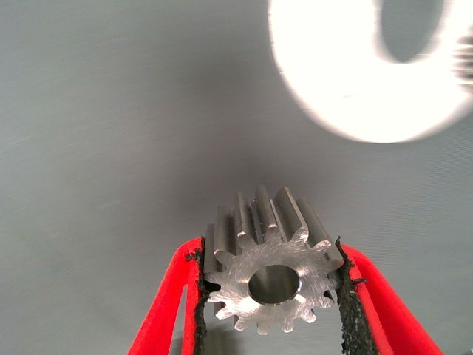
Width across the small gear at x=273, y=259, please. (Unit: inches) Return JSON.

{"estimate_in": 1.6}

